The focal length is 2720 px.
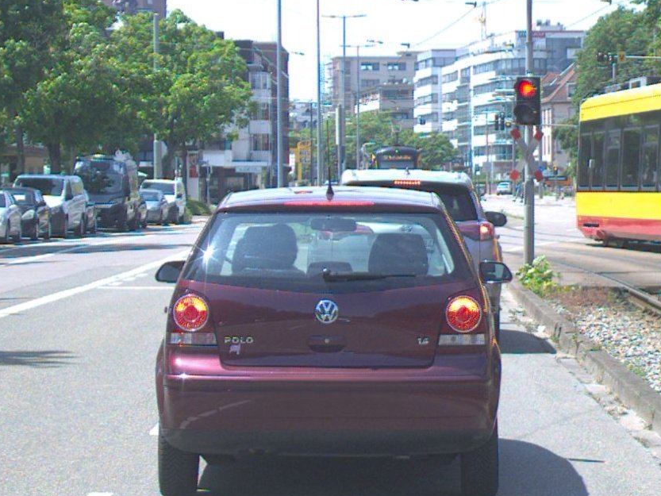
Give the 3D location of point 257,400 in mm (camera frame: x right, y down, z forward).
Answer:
(-324, 675, 12124)

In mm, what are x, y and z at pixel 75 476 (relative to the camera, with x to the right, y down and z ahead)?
(-1297, 1156, 13915)

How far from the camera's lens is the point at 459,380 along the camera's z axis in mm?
12154

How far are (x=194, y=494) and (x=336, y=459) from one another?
828 mm

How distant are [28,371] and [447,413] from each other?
9330 millimetres

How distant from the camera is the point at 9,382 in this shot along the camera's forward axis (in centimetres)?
2031

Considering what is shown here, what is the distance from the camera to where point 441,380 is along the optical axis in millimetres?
12148

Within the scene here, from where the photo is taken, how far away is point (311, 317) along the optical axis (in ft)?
39.9

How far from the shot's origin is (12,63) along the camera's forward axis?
7494cm

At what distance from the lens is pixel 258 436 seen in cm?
1217

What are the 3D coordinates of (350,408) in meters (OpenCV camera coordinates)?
(0.09, 0.71, 12.12)

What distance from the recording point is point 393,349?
12.2 m

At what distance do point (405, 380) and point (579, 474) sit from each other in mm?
2367

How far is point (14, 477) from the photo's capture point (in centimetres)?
1387

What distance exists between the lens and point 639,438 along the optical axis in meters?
16.2

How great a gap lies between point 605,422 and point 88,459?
4000 mm
